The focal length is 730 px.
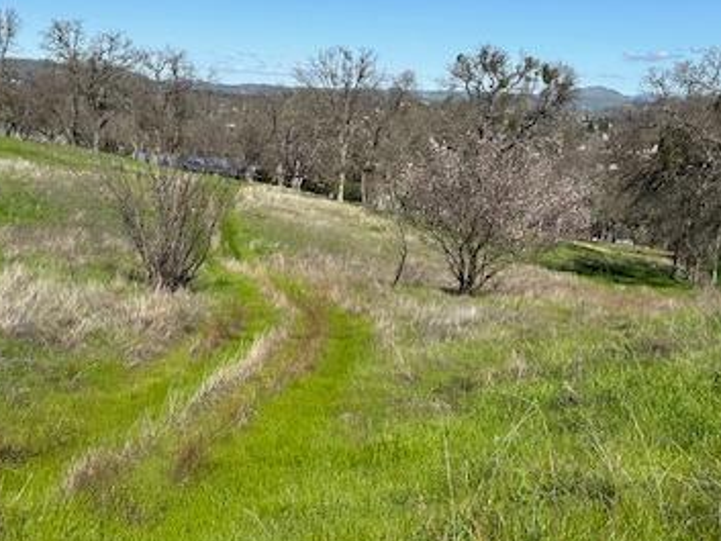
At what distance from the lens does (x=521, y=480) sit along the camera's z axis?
21.1ft

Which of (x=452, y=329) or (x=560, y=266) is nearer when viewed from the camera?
(x=452, y=329)

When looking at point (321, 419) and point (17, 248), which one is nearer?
point (321, 419)

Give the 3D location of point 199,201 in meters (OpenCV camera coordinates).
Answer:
(-4.71, -2.02, 21.19)

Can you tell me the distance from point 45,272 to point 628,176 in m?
41.1

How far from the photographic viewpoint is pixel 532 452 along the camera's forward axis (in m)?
7.45

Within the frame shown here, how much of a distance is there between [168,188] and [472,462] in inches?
624

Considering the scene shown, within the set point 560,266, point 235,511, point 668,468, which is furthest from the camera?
point 560,266

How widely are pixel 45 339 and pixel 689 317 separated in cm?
1253

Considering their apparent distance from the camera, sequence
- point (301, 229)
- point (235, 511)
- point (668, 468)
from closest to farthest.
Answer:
point (668, 468), point (235, 511), point (301, 229)

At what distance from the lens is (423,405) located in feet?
34.6

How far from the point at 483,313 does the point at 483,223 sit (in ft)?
24.7

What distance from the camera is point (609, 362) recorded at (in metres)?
10.7

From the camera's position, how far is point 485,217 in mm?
26330

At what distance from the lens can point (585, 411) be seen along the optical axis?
28.1 feet

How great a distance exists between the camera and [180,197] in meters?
20.8

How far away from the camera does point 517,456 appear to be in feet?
24.0

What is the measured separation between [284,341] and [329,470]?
7.62m

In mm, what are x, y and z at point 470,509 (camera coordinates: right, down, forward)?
(822, 1781, 5389)

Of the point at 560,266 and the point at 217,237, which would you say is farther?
the point at 560,266

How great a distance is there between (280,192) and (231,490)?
5820cm

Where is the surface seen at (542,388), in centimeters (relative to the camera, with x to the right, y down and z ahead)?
(247, 161, 984)

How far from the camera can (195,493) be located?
7.92 metres
